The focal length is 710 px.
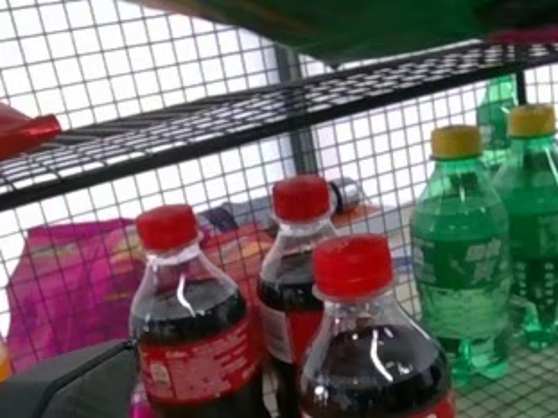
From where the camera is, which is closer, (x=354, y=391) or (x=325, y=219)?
(x=354, y=391)

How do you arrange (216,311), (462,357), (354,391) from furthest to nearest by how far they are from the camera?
(462,357)
(216,311)
(354,391)

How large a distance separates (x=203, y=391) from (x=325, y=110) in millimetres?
172

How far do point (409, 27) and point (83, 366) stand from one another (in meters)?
0.18

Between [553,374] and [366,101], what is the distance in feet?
0.92

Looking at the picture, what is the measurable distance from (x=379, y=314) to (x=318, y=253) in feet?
0.11

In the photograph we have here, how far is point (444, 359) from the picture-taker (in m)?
0.26

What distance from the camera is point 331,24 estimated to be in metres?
0.23

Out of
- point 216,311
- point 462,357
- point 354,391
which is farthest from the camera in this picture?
point 462,357

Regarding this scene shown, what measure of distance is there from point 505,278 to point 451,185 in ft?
0.21

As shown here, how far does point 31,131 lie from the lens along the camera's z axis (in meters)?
0.16

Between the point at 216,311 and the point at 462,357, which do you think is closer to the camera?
the point at 216,311

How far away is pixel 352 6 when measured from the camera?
0.22 meters

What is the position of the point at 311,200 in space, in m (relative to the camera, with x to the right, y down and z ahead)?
(0.016, -0.003, 0.353)

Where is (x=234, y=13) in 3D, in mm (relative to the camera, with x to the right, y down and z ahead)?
(-14, -61, 233)

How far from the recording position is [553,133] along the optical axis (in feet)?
1.43

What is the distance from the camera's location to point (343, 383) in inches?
9.89

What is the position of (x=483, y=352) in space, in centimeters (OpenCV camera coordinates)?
(12.4, 8.8, 41.8)

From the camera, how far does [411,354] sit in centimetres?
25.5

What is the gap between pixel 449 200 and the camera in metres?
0.40

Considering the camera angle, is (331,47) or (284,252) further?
(284,252)

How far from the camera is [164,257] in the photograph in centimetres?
34.2

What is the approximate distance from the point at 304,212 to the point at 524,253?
167 millimetres
